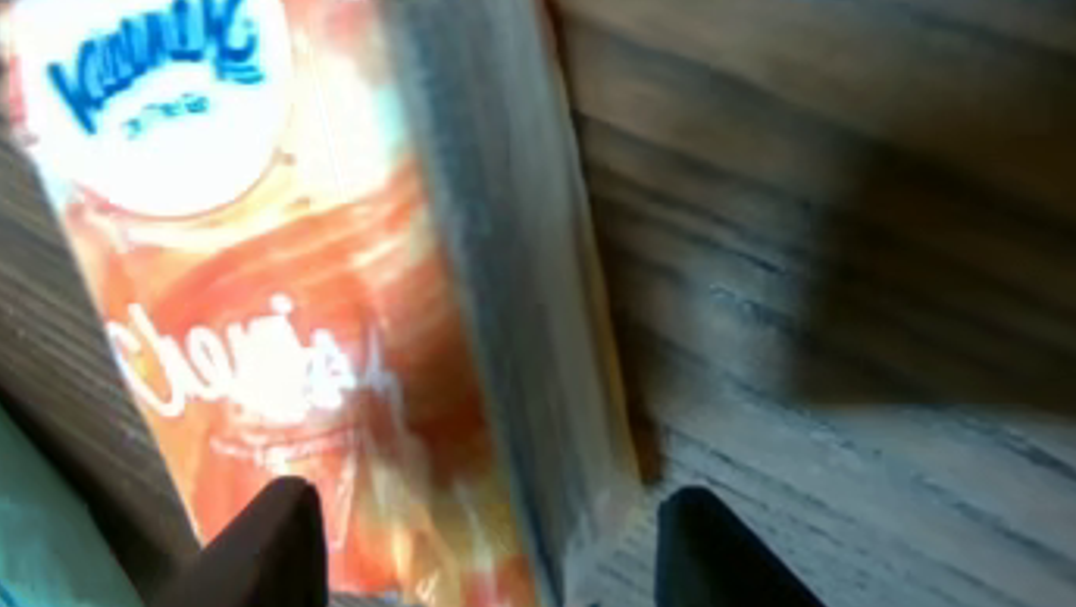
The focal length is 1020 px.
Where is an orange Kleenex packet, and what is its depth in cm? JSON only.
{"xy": [283, 89], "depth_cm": 8.7}
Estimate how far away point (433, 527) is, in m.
0.097
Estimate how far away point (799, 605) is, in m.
0.068
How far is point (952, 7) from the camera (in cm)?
8.2
